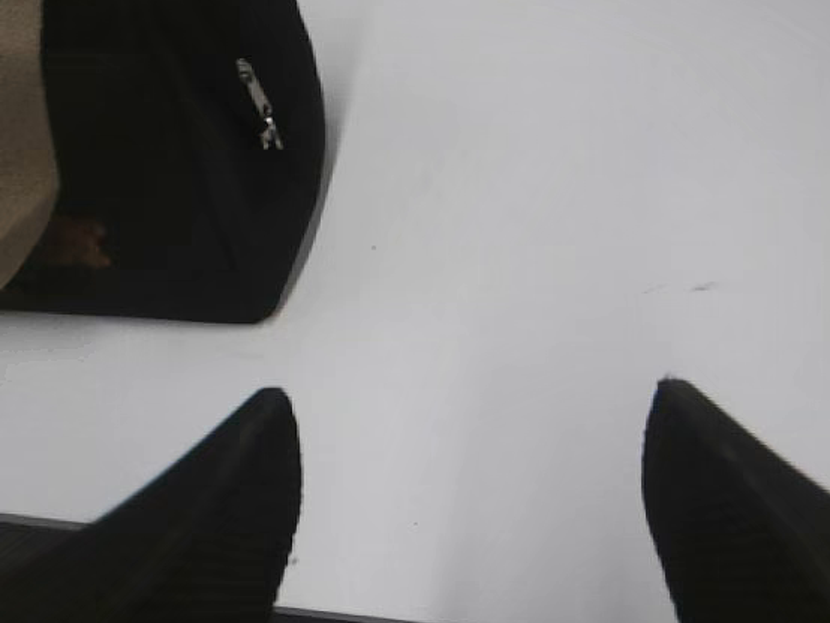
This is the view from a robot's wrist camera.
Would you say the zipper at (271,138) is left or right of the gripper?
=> Left
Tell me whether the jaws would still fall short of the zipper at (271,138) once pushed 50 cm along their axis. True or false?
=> False
